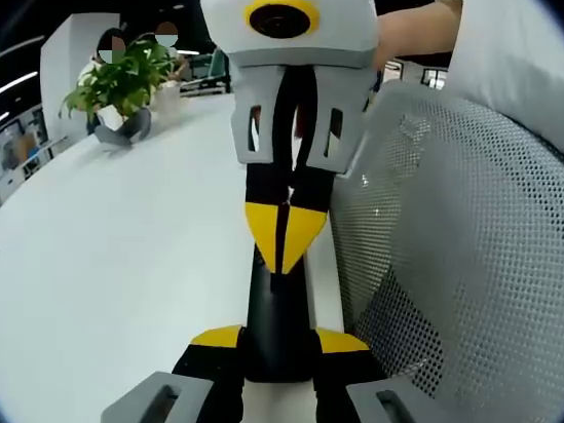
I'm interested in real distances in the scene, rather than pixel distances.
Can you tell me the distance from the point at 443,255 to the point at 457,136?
98 mm

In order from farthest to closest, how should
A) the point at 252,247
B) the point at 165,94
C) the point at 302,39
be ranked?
the point at 165,94 > the point at 252,247 > the point at 302,39

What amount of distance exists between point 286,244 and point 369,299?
92 mm

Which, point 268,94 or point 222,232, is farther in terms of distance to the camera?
point 222,232

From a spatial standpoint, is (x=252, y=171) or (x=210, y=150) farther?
(x=210, y=150)

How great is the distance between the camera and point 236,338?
0.09 meters

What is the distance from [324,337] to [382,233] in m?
0.12

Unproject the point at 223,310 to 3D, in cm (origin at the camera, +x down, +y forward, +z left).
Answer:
(6.9, 13.6, 4.1)

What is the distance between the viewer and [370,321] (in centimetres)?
15.0

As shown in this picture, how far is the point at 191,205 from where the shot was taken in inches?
9.28

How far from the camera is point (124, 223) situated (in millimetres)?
207

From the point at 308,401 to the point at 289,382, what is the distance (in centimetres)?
1.7

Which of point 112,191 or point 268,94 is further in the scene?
point 112,191

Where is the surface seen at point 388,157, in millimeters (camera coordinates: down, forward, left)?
(-56, 198, -109)

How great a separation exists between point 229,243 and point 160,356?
0.374 feet

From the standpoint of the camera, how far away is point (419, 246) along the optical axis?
142mm

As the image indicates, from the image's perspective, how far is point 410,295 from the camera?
132 millimetres

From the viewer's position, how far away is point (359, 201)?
0.720 feet

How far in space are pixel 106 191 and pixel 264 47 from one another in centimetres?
34.0

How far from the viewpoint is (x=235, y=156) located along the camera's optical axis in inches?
13.82

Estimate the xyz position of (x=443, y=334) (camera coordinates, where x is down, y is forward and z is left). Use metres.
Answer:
(0.080, 0.096, -0.107)

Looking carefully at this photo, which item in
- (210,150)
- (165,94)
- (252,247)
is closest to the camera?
(252,247)

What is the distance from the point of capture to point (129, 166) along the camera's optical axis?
0.34m
